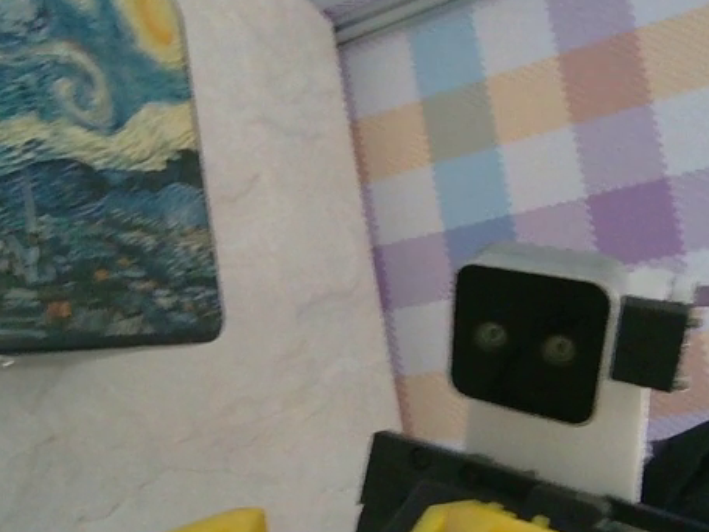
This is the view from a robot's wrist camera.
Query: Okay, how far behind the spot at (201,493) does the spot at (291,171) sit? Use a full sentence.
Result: Behind the spot at (201,493), at a greater camera distance, sits the spot at (291,171), by 22 cm.
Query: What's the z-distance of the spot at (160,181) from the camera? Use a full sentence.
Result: The estimated depth of the spot at (160,181) from the camera is 28 cm.
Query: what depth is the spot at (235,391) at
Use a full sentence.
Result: The camera sees the spot at (235,391) at a depth of 43 cm.
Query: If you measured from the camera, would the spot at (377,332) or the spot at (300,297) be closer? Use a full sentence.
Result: In this photo, of the spot at (377,332) and the spot at (300,297), the one closer to the camera is the spot at (300,297).
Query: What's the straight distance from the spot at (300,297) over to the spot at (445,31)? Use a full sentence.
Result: The distance from the spot at (300,297) to the spot at (445,31) is 45 cm.
